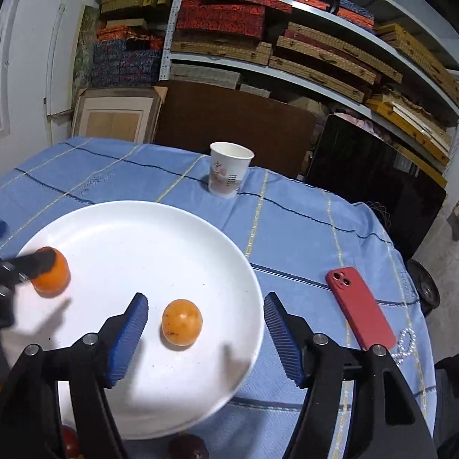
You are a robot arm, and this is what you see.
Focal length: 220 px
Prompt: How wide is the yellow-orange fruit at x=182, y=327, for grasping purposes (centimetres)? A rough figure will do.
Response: 3cm

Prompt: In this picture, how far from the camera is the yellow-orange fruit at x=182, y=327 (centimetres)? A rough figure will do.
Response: 15cm

